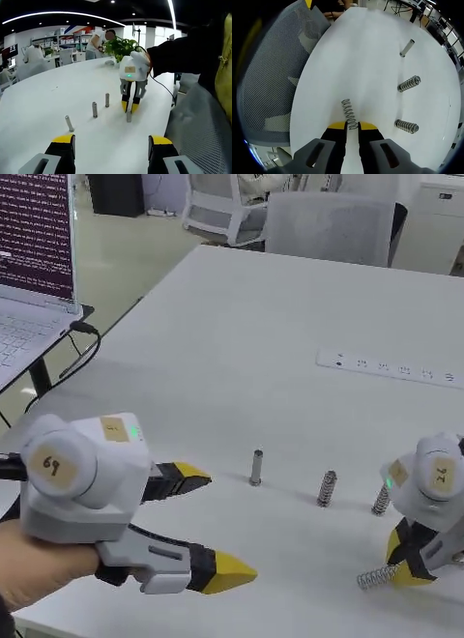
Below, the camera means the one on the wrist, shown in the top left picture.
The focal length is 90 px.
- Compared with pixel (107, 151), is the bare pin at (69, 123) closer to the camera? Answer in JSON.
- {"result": false}
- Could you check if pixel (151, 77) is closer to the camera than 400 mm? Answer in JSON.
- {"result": false}
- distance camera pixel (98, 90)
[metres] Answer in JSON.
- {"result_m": 0.474}
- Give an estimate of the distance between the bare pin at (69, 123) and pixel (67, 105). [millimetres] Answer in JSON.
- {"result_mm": 147}
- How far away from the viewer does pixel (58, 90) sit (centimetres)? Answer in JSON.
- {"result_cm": 45.6}
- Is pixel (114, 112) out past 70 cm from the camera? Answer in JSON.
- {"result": false}
